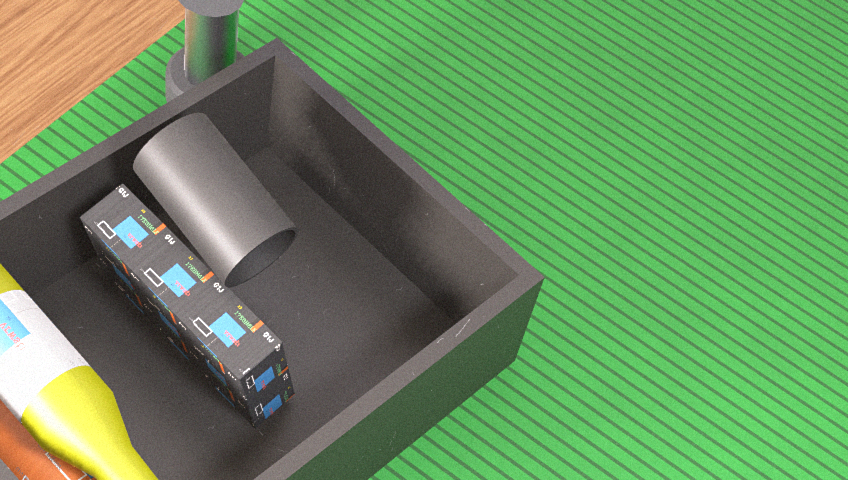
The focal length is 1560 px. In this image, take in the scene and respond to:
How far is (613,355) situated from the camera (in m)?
1.270

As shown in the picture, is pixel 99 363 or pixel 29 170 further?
pixel 29 170

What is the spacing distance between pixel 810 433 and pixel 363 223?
0.399 metres

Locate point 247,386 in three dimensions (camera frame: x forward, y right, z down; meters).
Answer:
(1.113, -0.126, 0.104)

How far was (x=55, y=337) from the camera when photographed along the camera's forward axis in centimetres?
107.2

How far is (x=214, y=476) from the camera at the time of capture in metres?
1.155

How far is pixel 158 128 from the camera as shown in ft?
3.914

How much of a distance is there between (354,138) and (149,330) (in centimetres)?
21.9

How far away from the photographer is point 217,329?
43.74 inches

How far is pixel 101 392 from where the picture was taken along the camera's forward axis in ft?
3.465

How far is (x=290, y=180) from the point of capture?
132.4cm

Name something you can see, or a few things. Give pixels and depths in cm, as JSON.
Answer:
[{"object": "box", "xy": [190, 305], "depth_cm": 112.0}]

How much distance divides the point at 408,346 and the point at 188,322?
0.671 ft

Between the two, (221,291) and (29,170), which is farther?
(29,170)

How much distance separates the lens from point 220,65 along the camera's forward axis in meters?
1.306

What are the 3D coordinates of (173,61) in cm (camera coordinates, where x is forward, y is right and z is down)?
(134.1, -21.5, -15.3)

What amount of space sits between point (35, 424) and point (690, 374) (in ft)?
1.728

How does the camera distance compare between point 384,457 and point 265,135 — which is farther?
point 265,135
